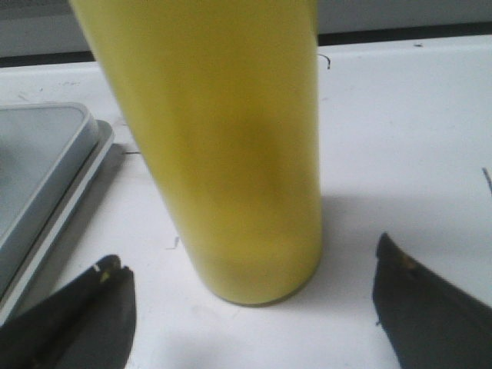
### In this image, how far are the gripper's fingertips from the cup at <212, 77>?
Approximately 0.063 meters.

